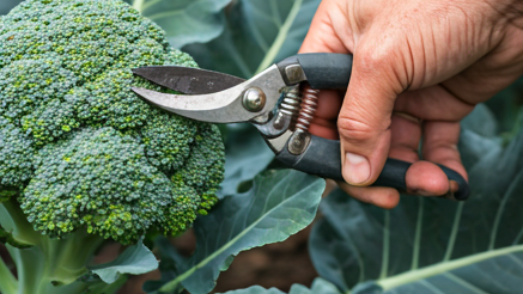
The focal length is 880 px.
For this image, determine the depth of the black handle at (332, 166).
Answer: The camera is 0.506 m from the black handle at (332, 166).
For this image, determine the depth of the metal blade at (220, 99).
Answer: The camera is 0.490 m from the metal blade at (220, 99).
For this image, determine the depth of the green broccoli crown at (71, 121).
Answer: The camera is 0.477 m from the green broccoli crown at (71, 121).
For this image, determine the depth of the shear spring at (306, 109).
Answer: The camera is 0.504 m from the shear spring at (306, 109).
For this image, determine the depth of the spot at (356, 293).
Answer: The camera is 0.566 m from the spot at (356, 293).
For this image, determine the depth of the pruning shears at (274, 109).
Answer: The camera is 0.513 m from the pruning shears at (274, 109).
